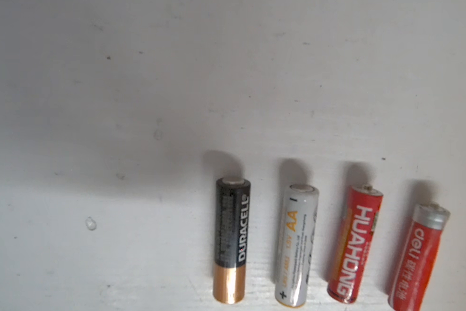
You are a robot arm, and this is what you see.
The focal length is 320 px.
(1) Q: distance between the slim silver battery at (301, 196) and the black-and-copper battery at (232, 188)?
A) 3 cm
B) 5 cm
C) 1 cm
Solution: A
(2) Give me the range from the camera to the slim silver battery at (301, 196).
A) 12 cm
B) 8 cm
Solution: A
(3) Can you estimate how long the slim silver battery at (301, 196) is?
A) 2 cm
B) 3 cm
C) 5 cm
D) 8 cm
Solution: C
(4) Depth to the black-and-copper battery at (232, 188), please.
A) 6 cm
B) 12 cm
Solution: B
